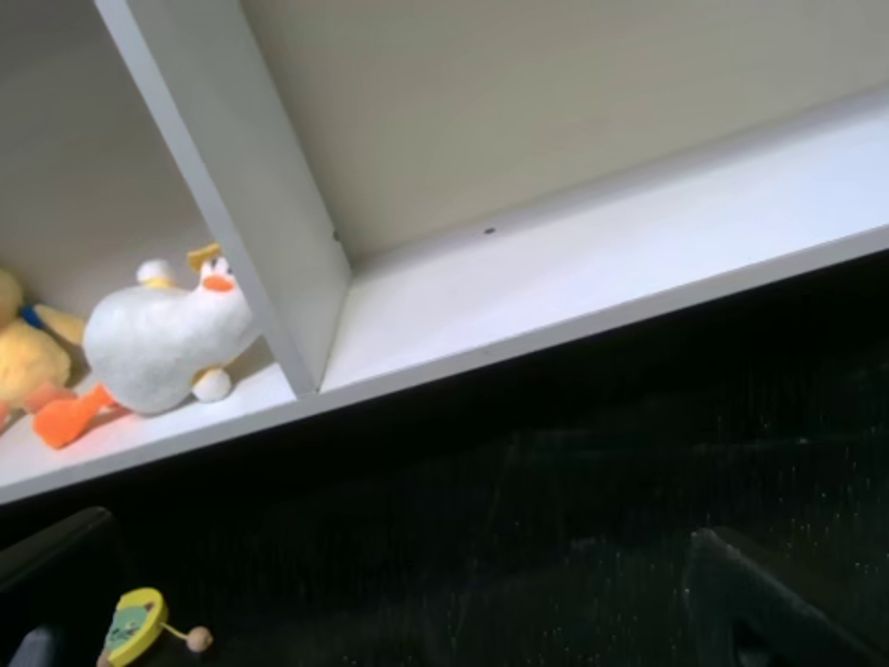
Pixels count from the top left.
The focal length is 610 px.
Q1. In which direction and by how much should the end effector translate sideways to align with the yellow duck? (Unit: m)
A1. left: 0.287 metres

Q2. Depth of the yellow duck from the viewer? (Unit: m)
A2. 0.425 metres

